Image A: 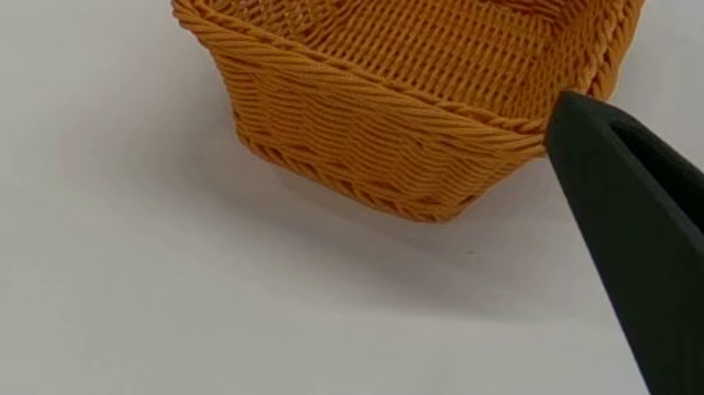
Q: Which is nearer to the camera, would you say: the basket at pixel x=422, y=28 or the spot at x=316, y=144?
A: spot at x=316, y=144
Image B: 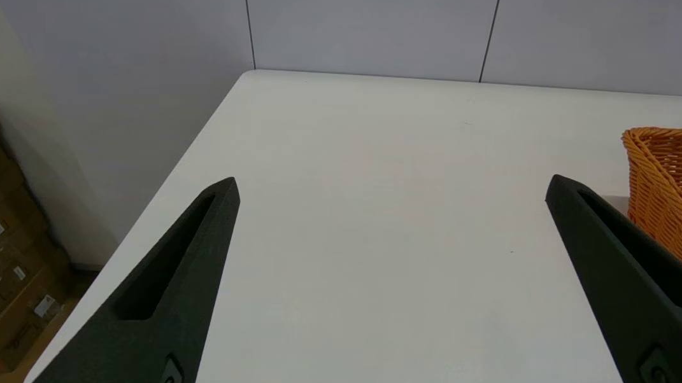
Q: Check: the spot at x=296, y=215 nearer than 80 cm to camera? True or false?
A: true
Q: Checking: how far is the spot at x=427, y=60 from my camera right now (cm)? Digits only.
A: 63.2
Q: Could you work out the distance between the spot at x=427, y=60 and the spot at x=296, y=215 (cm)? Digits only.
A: 37.4
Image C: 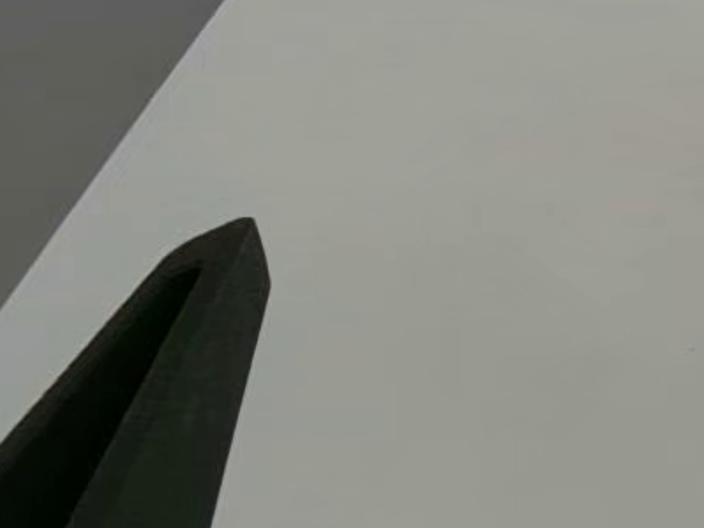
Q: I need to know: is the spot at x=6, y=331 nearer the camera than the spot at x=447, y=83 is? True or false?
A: true
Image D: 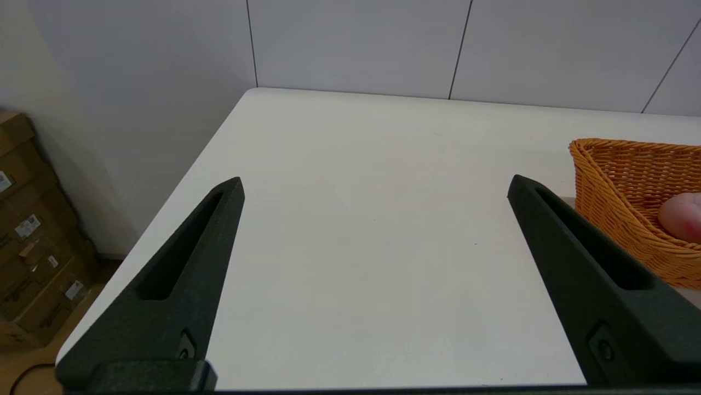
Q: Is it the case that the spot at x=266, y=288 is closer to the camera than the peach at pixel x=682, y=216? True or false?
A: true
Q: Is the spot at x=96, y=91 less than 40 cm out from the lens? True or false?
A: false
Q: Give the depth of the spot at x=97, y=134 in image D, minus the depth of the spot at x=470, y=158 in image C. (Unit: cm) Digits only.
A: 30.1
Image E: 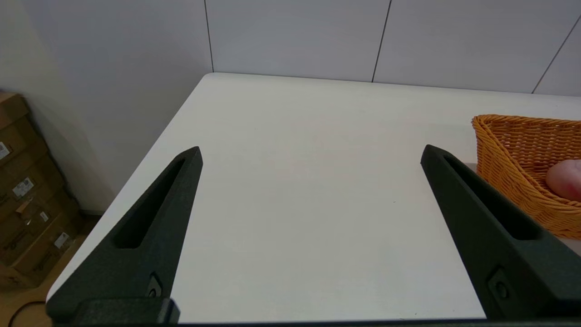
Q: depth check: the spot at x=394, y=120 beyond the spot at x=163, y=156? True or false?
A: true
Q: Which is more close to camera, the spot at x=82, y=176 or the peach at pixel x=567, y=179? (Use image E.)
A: peach at pixel x=567, y=179
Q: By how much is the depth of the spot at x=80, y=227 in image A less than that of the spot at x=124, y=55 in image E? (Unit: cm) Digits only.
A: 29.9
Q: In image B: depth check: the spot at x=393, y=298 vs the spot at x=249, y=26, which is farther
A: spot at x=249, y=26
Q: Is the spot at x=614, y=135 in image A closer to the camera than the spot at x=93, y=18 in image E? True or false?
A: true
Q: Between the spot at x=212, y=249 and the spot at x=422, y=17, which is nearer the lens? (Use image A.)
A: spot at x=212, y=249
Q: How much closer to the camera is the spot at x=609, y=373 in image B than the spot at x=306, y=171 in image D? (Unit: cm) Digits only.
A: 18.3
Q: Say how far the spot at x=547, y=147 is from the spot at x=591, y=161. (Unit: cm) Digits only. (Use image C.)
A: 2.0
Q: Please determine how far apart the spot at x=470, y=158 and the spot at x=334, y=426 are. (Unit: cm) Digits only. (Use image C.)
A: 15.4
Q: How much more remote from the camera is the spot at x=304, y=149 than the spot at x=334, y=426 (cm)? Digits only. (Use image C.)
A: 12.4
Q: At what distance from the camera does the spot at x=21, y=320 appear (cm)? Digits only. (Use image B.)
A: 100.7
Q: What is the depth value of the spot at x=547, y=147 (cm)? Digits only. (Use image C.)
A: 47.0
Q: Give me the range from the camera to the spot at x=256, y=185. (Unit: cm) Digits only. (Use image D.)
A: 42.3
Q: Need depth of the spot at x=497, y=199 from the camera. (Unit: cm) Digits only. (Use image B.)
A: 41.5
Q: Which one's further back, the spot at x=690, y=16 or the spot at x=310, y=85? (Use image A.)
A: spot at x=690, y=16
